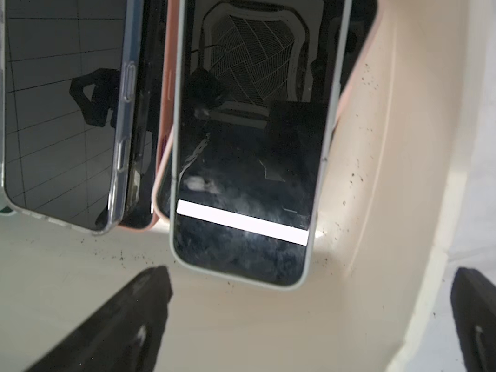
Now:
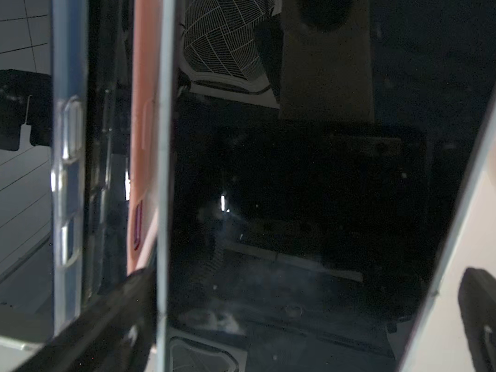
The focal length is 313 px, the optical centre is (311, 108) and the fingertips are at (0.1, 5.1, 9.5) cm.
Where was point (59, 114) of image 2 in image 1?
[124, 70]
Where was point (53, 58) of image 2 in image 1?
[123, 40]
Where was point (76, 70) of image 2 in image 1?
[134, 47]
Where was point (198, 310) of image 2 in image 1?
[194, 177]
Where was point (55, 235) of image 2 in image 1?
[114, 150]
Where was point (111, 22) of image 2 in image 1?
[154, 21]
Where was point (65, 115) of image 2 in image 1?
[127, 70]
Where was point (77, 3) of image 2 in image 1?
[138, 9]
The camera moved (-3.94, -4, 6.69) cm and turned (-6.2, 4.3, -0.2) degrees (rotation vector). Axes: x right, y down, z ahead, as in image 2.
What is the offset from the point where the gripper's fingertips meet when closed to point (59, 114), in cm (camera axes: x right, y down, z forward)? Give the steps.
In image 1: (124, 70)
Lens distortion: small
Corrected for the turn = (124, 70) rotated by (6.2, -4.3, 0.2) degrees = (87, 31)
Parallax in y = 31 - 114 = -83 px
Pixels from centre = 31 - 108 = -77 px
Depth = (focal length × move down - pixels from centre × move ahead) / parallax = (313 × (-4) - (-77) × 6.69) / (-83) = (-1252 - (-515.13)) / (-83) = -736.87 / (-83) = 8.9 cm
Right of the camera = (x - centre x) × depth / focal length = (59 - 311) × 8.9 / 313 = -7.2 cm
Down from the camera = (y - centre y) × depth / focal length = (114 - 108) × 8.9 / 313 = 0.2 cm
From the fingertips = (right, down, depth) - fingertips = (-7.2, 0.2, 8.9) - (0.1, 5.1, 9.5) = (-7.3, -4.9, -0.6) cm
Is that point where the fingertips would close? no
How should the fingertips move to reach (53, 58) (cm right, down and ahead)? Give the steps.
In image 1: (123, 40)
Lens distortion: small, but non-square pixels can throw off triangulation
Depth by eye ≈ 9.2 cm
Right of the camera = (x - centre x) × depth / focal length = (53 - 311) × 9.2 / 313 = -7.6 cm
Down from the camera = (y - centre y) × depth / focal length = (58 - 108) × 9.2 / 313 = -1.5 cm
From the fingertips = (right, down, depth) - fingertips = (-7.6, -1.5, 9.2) - (0.1, 5.1, 9.5) = (-7.7, -6.6, -0.3) cm
Is that point where the fingertips would close? no
